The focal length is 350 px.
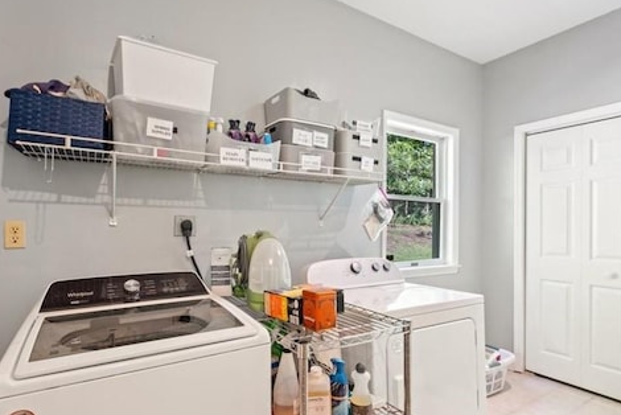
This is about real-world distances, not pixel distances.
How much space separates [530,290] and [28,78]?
12.3ft

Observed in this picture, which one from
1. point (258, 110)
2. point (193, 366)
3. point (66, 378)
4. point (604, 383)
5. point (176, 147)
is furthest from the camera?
point (604, 383)

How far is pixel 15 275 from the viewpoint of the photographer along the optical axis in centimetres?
133

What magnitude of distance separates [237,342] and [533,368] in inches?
125

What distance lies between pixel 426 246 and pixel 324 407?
2206mm

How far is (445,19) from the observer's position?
2.73 metres

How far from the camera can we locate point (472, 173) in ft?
11.1

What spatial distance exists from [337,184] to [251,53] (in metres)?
0.94

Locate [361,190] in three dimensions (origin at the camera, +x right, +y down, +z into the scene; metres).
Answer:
(0.34, -0.11, 2.48)

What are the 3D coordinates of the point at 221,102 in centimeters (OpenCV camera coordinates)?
(-49, -56, 188)

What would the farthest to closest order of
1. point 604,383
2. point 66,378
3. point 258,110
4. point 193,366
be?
point 604,383 → point 258,110 → point 193,366 → point 66,378

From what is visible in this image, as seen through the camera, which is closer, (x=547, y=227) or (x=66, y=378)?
(x=66, y=378)

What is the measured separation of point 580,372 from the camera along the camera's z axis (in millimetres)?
2843

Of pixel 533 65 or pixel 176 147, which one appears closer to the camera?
pixel 176 147

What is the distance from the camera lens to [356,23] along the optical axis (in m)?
2.53

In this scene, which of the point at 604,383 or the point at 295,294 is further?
the point at 604,383

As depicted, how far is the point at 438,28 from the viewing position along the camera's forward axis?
2842mm

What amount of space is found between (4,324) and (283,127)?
1.50 m

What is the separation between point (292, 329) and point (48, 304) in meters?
0.85

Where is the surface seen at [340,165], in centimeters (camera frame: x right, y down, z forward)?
(16, -23, 201)

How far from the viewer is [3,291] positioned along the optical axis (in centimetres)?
130

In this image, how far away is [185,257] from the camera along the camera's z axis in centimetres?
171

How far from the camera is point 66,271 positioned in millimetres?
1424
